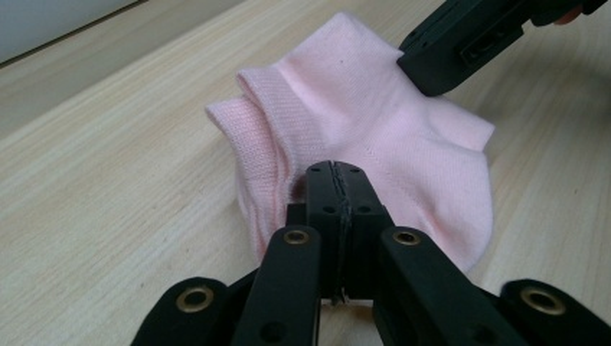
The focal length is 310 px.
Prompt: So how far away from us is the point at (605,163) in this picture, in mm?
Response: I'd estimate 144 millimetres.

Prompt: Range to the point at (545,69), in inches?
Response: 7.0 inches.

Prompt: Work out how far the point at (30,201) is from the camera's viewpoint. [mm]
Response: Roughly 117 millimetres from the viewpoint.

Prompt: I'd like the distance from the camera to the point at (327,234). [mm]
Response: It's roughly 74 millimetres from the lens.

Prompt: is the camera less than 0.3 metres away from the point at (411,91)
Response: Yep

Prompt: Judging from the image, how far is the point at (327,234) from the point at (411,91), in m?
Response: Just about 0.073 metres.

